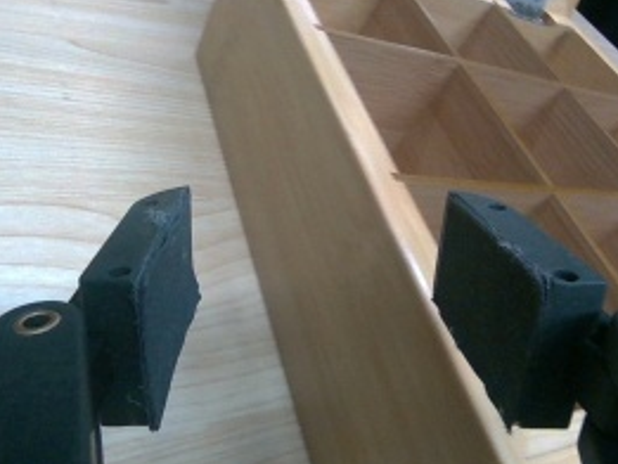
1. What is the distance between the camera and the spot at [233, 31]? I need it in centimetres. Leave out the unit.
22.4
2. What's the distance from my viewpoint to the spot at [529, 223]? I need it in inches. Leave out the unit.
3.5
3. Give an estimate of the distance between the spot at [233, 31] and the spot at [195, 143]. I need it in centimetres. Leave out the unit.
5.3
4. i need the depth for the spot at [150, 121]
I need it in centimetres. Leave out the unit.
22.1
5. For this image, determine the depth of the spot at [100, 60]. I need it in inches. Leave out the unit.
9.1
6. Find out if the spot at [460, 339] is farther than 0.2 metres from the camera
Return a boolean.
false
